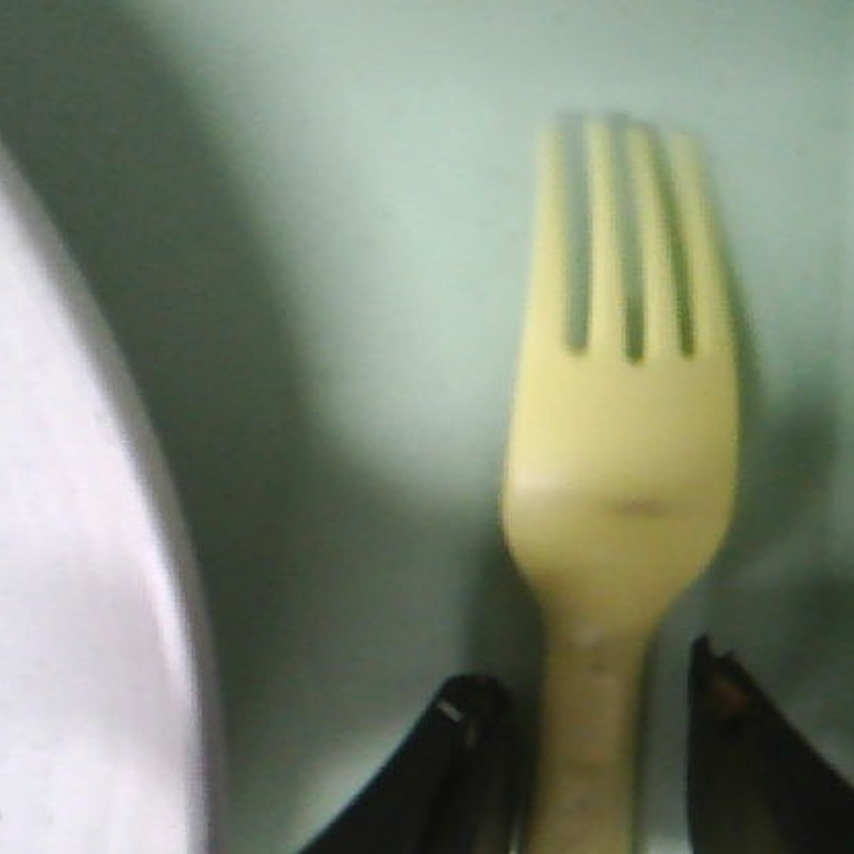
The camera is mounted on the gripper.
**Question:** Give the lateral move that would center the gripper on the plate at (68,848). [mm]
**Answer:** 64 millimetres left

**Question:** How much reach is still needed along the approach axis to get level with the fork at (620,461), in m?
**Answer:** 0.005 metres

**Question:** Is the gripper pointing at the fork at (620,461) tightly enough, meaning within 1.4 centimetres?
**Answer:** no

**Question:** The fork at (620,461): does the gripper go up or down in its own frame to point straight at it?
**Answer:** up

